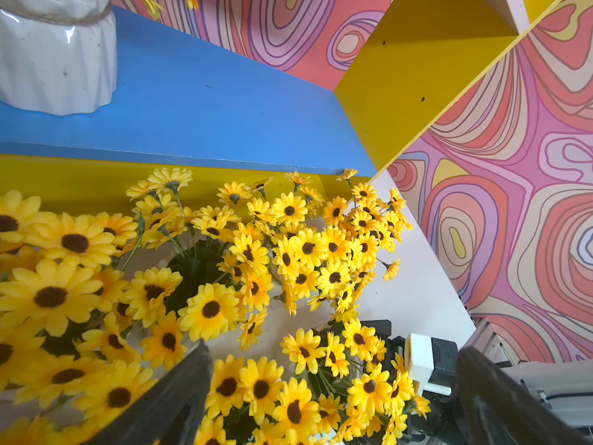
the twine along-axis offset from the jaw tips:
120 mm
the twine in-plane TCP correction:
167 mm left, then 120 mm up
